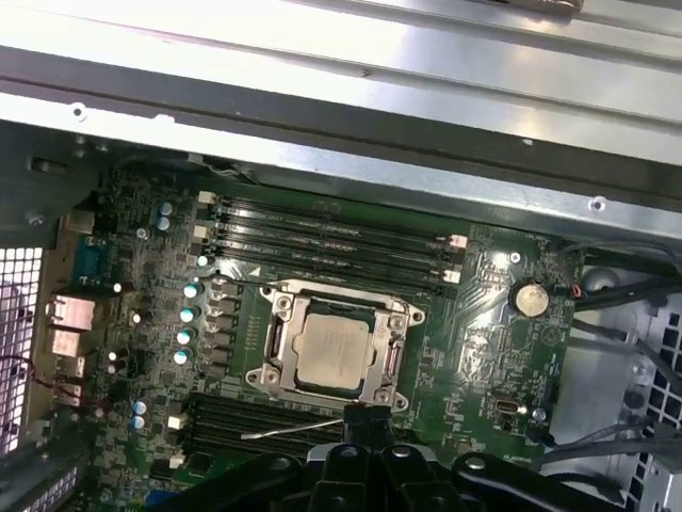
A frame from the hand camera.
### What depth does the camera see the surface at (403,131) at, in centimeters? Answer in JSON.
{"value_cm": 10.8}

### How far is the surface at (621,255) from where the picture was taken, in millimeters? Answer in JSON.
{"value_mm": 273}

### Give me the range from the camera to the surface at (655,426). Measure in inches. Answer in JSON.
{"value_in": 10.2}

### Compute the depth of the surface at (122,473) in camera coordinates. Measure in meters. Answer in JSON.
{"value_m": 0.269}

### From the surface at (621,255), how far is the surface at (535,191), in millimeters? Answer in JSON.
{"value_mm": 210}

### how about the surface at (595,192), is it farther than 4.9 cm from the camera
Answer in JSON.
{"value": true}

